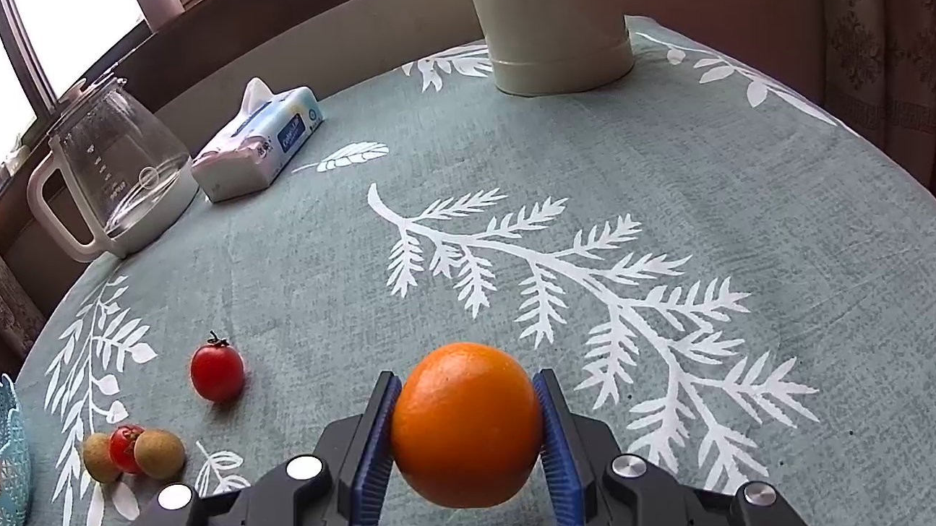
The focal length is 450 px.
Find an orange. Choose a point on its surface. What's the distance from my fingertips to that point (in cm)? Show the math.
Where the fingertips would meet: at (470, 391), depth ~ 12.9 cm
Orange: at (468, 417), depth ~ 9.2 cm
Forward = object depth - fingertip depth = 9.2 - 12.9 = -3.7 cm
Right of the fingertips ~ -0.1 cm
Down from the fingertips ~ -0.5 cm
Straight-line distance = sqrt(forward**2 + right**2 + down**2) = sqrt((-3.7)**2 + (-0.1)**2 + (-0.5)**2) = 3.7 cm
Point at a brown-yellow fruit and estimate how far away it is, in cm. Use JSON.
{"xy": [159, 453], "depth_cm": 16.0}
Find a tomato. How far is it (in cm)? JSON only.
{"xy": [215, 365], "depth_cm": 18.8}
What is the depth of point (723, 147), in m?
0.210
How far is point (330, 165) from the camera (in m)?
0.344
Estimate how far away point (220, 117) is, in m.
0.600
